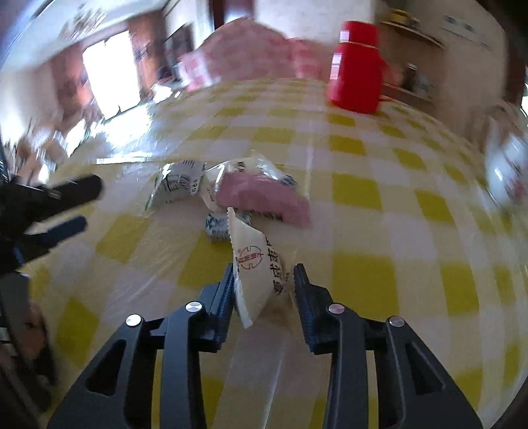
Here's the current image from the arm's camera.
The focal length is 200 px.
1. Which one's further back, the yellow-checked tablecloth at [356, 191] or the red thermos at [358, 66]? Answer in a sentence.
Depth comparison of the yellow-checked tablecloth at [356, 191] and the red thermos at [358, 66]: the farther is the red thermos.
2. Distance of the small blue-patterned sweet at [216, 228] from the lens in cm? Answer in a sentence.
In camera coordinates, the small blue-patterned sweet at [216, 228] has a depth of 16.2 cm.
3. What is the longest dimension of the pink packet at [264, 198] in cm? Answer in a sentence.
The object referred to as the pink packet at [264, 198] is roughly 8.1 cm long.
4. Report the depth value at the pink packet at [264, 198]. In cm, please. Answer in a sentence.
The estimated depth of the pink packet at [264, 198] from the camera is 16.7 cm.
